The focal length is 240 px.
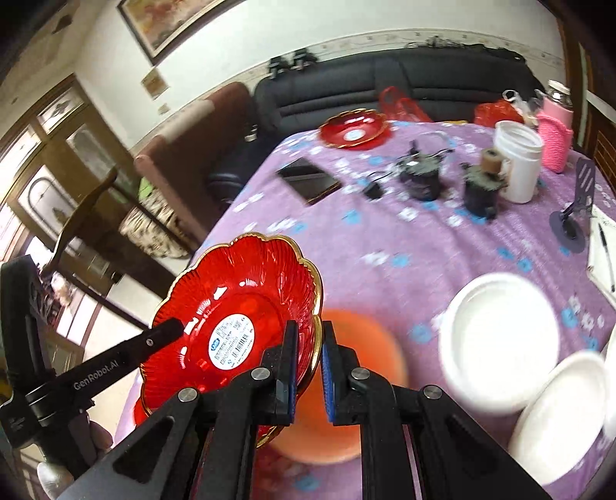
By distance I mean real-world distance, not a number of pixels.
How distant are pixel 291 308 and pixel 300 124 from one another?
55.68 inches

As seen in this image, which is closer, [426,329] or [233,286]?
[233,286]

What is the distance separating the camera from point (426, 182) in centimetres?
29.0

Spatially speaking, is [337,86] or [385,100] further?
[337,86]

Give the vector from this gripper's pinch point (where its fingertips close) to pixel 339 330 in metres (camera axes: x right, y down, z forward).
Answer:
(0.032, 0.025, 0.084)

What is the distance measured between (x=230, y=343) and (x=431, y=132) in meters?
0.529

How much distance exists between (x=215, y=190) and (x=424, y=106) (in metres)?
1.280

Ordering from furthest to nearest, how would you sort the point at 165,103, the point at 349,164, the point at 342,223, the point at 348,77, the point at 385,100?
the point at 165,103 > the point at 348,77 > the point at 385,100 > the point at 349,164 > the point at 342,223

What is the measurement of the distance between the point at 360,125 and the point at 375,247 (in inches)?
14.63

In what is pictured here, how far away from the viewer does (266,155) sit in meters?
1.306

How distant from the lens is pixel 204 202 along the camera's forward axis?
1.320 meters

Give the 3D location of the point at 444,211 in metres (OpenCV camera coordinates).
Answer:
(0.202, -0.078, 0.292)

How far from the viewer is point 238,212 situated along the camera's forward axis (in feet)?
1.494

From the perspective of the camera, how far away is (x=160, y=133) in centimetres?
97.3

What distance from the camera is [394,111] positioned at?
64.4 cm

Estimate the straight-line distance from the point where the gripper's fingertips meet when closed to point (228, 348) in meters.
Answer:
0.065

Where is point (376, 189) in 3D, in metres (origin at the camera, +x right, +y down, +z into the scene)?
(0.114, -0.119, 0.348)

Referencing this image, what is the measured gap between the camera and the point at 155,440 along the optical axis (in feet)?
0.155

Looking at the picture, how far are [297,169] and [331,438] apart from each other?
0.470 meters

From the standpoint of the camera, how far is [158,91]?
59.09 inches

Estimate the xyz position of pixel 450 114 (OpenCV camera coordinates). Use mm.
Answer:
(761, -788, 868)

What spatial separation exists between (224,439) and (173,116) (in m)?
2.663

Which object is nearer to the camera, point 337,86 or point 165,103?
point 337,86

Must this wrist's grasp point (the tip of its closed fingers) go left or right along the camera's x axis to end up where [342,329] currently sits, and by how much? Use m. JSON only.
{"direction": "right", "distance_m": 0.035}

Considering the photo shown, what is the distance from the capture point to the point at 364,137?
1.525ft

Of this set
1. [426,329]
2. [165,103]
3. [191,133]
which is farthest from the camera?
[165,103]

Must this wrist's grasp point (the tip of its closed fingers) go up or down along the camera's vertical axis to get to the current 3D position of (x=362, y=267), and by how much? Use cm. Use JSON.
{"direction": "up", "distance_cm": 3.3}
